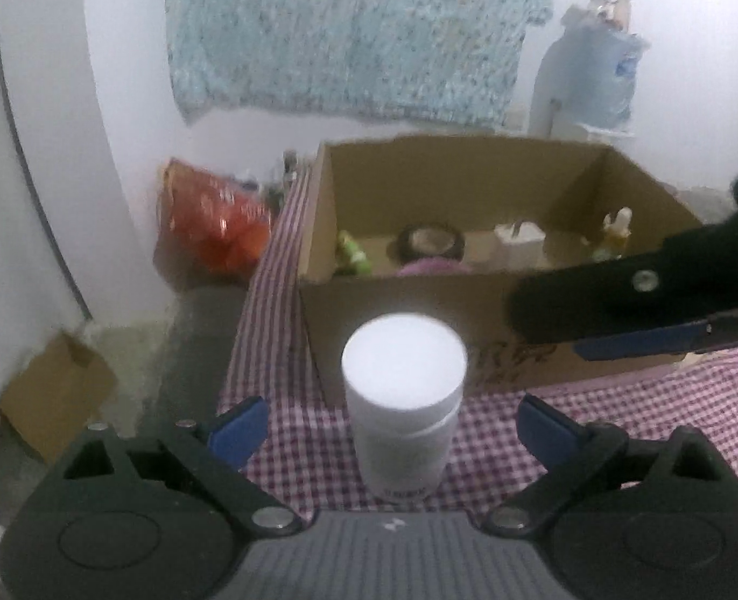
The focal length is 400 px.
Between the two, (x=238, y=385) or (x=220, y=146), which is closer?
(x=238, y=385)

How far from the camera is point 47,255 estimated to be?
2.923 ft

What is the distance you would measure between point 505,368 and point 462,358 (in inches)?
4.42

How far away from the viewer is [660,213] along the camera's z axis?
0.904 feet

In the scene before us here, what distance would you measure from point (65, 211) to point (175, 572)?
1.170m

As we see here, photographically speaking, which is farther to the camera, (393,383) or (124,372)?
(124,372)

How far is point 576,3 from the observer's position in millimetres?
1082

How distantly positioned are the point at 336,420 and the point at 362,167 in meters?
0.245

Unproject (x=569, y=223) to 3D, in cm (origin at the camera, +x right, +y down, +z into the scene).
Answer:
(23.2, -9.1, 42.6)

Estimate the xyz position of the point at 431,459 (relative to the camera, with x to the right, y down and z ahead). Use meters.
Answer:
(0.030, 0.076, 0.182)

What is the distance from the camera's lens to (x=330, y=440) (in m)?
0.262

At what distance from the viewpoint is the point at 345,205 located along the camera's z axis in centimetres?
41.2

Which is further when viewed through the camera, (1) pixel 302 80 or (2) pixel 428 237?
(1) pixel 302 80

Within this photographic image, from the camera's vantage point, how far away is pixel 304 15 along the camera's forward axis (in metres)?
1.096

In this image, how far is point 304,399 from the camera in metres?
0.289

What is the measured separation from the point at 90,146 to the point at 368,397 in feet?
3.298

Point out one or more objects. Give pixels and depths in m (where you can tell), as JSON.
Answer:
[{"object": "purple checked cloth", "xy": [631, 423]}, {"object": "small carton", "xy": [48, 392], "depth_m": 0.771}, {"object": "orange bag", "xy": [211, 220], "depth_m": 0.963}, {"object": "cardboard box", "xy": [414, 294], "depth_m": 0.209}, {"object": "white bottle", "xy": [403, 412], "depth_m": 0.147}]

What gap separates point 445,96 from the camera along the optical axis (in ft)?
4.384
